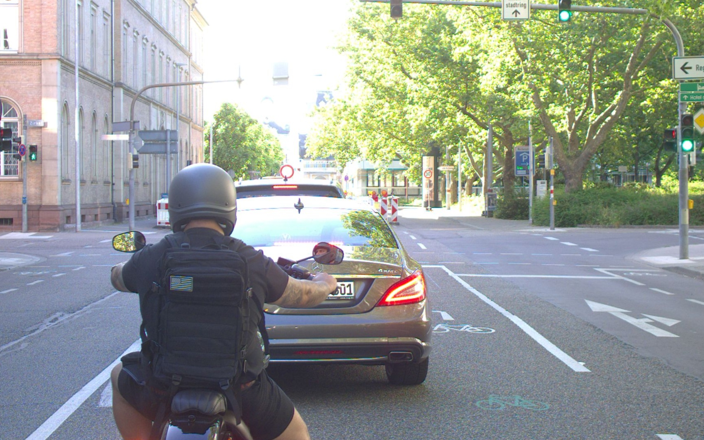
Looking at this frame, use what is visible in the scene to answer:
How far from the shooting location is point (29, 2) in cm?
4835

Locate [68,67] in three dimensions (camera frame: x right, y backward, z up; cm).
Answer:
(-967, -4811, 518)

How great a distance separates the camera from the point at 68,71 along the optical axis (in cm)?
4811

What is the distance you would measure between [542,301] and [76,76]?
33.0 meters

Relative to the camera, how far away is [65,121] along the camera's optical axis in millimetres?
48206

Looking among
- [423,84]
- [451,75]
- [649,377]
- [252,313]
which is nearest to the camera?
[252,313]

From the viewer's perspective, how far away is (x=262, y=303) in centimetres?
511

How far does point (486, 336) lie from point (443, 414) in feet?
16.4

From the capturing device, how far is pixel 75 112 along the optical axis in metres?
50.3

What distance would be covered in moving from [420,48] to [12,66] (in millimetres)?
31360

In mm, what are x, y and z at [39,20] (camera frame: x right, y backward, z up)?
(-10672, -48134, 6753)

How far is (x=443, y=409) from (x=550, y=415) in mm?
724

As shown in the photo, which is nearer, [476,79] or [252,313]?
[252,313]

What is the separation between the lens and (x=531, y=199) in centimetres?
7143

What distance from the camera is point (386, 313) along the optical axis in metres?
9.72

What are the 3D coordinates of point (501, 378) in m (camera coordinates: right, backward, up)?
(1.21, -11.46, -1.27)

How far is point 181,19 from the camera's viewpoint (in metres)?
79.5

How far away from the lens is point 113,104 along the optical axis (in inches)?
2255

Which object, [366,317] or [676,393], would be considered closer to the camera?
[366,317]

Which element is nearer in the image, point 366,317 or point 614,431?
point 614,431

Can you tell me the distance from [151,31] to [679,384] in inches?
2263

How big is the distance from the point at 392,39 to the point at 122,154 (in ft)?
67.1

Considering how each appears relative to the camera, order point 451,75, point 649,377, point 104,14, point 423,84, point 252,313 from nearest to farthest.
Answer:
1. point 252,313
2. point 649,377
3. point 104,14
4. point 451,75
5. point 423,84
